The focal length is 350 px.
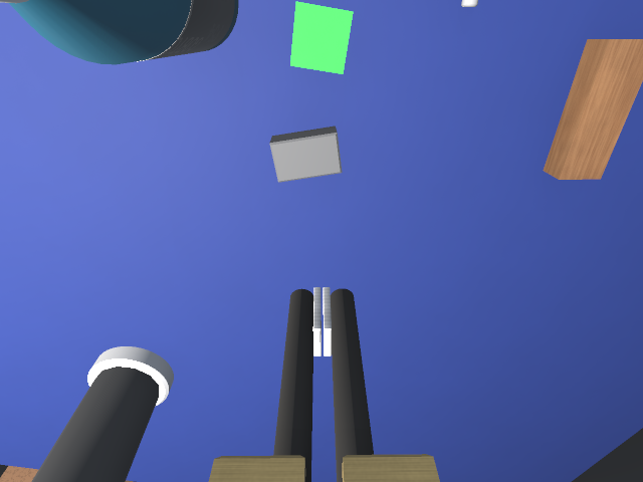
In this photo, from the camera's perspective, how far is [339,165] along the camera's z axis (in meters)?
0.27

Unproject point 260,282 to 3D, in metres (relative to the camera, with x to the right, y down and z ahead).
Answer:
(-0.063, 0.043, 0.359)

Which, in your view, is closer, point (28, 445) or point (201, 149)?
point (201, 149)

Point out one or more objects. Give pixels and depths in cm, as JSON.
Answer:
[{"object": "block", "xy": [305, 154], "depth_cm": 26.8}, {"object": "cube", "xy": [320, 37], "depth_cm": 22.0}]

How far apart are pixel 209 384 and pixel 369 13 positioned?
426 millimetres

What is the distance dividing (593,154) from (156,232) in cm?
37.8

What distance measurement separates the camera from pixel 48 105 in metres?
0.27

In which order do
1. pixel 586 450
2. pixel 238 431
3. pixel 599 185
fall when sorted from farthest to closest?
pixel 586 450 → pixel 238 431 → pixel 599 185

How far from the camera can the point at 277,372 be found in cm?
42.9

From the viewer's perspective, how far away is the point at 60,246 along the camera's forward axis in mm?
330

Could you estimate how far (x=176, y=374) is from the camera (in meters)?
0.42

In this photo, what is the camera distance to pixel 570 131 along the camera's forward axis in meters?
0.27

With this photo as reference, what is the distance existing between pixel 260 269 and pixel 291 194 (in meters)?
0.09

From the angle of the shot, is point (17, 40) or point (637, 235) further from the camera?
point (637, 235)

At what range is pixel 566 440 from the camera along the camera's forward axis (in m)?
0.53

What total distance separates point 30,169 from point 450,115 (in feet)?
1.15

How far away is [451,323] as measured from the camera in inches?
15.64

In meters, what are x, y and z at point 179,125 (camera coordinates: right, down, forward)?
(-0.113, -0.092, 0.278)
